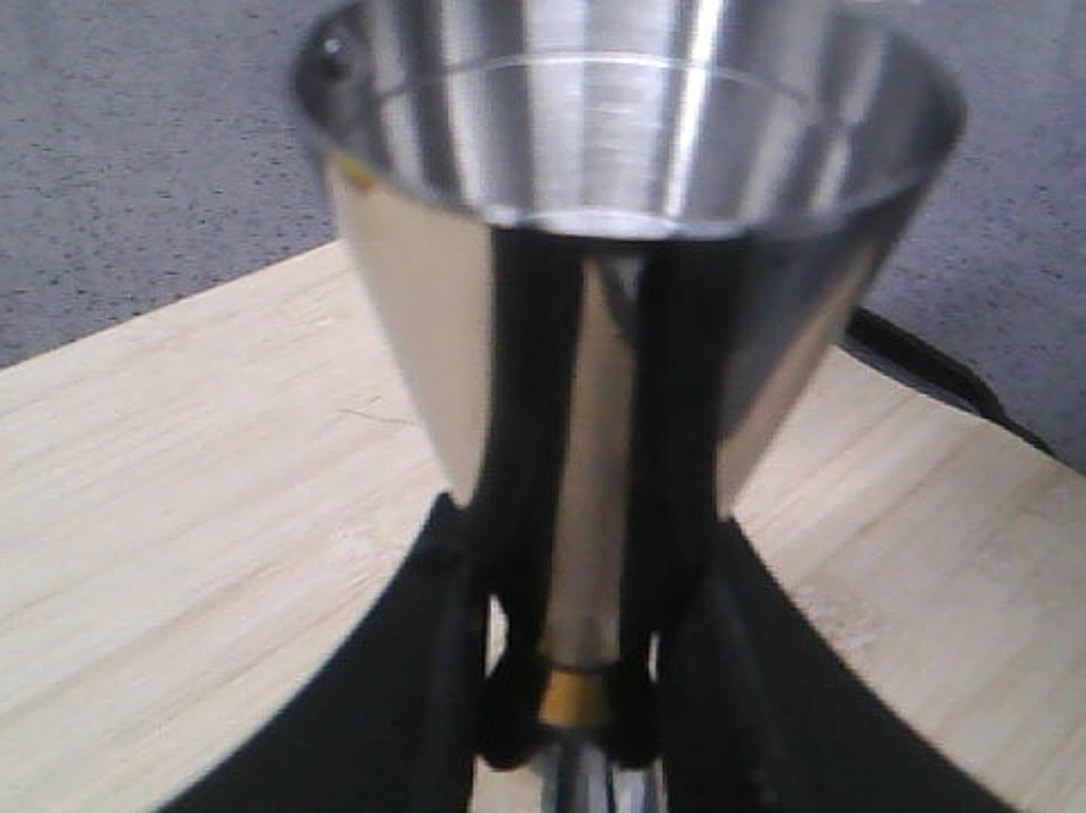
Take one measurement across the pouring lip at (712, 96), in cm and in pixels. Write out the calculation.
Real size ~ 4.9 cm
Endpoints: (296, 96), (960, 96)
Size in the image = 960 - 296 = 664 px
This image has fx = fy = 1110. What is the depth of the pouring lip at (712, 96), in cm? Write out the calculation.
Distance = focal length * real size / size in the image = 1110 * 4.9 / 664 = 8.2 cm
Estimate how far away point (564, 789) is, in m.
0.097
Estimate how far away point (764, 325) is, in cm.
7.0
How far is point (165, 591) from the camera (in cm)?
23.3
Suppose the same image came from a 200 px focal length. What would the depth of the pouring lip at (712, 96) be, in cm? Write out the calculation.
Distance = focal length * real size / size in the image = 200 * 4.9 / 664 = 1.5 cm
